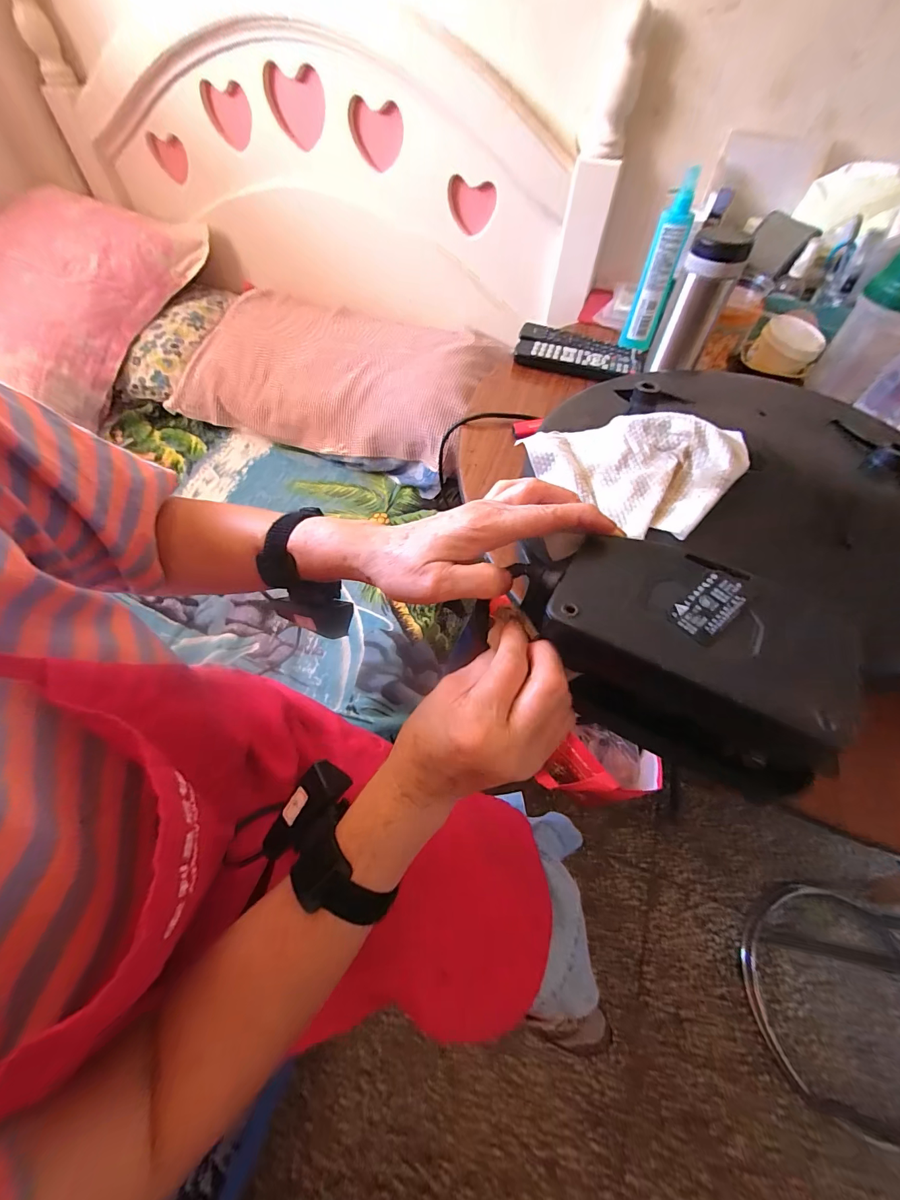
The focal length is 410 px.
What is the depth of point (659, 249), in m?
0.57
